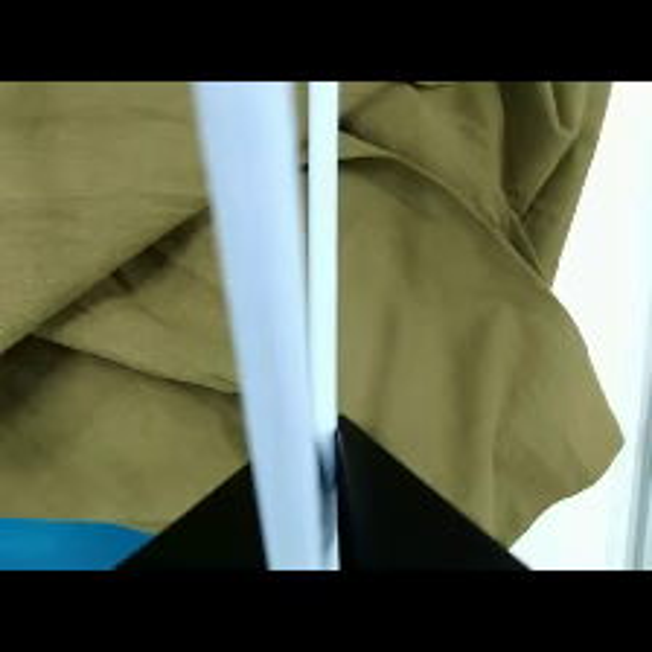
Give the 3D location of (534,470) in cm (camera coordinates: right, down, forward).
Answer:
(10.9, 6.4, 33.1)

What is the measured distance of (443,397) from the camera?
0.312 meters

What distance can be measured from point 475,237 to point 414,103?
0.210 feet

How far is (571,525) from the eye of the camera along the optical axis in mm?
357

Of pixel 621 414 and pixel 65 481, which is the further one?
pixel 621 414

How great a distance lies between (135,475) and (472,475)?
14.8 cm

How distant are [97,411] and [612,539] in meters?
0.270

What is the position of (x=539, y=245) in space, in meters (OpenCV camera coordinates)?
(0.112, -0.043, 0.332)

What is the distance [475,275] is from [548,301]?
0.038 metres

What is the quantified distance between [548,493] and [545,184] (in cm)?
14.8

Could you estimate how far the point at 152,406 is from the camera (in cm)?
26.5

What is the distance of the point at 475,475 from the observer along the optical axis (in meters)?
0.313

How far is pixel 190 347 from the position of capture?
0.256m

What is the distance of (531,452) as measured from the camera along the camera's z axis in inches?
12.93

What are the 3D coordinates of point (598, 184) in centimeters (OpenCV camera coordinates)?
(14.4, -7.4, 34.2)

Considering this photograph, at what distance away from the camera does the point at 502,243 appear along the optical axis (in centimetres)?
31.2

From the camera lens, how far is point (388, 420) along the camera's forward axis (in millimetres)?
302

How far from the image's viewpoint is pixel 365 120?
0.283 metres

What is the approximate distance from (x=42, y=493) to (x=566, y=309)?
0.783ft
